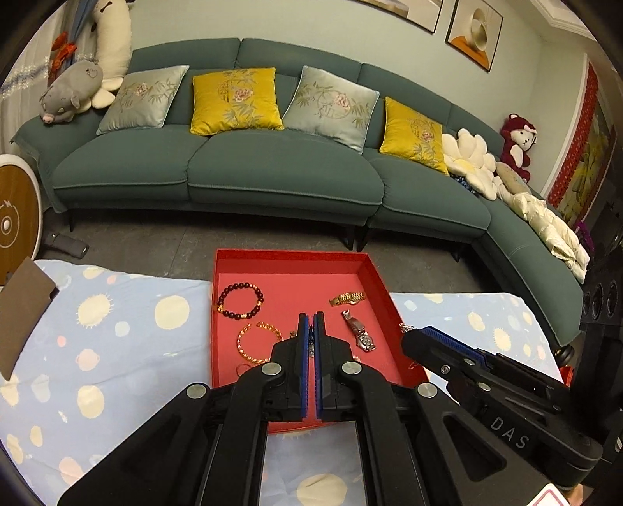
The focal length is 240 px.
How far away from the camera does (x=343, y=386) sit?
7.5cm

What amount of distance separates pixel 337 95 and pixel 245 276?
1026 mm

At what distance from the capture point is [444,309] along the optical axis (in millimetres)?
402

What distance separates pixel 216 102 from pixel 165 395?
42.53 inches

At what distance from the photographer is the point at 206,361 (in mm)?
247

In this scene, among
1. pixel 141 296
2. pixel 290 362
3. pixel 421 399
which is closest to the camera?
pixel 421 399

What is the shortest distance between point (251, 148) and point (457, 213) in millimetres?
906

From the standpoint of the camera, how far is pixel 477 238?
1072mm

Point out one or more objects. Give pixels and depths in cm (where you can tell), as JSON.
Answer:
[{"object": "gold chain", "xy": [347, 299]}, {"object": "tablecloth", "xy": [117, 343], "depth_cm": 21.9}, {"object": "red tray", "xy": [380, 284], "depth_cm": 35.2}, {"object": "gold bracelet", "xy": [259, 343]}, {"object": "dark bead bracelet", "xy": [240, 300]}, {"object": "watch", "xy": [360, 335], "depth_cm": 31.9}]

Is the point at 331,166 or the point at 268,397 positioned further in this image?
the point at 331,166

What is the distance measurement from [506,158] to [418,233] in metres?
1.393

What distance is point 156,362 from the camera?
0.734 ft

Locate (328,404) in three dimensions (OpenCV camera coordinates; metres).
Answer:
(0.005, 0.046, 0.067)

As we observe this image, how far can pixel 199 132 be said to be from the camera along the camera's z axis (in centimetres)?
82.9

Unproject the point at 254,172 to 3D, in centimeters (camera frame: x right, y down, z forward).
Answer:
(-18.6, -28.5, 72.1)

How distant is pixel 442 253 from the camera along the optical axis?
1300 mm

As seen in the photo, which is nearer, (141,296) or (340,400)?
(340,400)

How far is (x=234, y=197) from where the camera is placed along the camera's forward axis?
2.440 ft
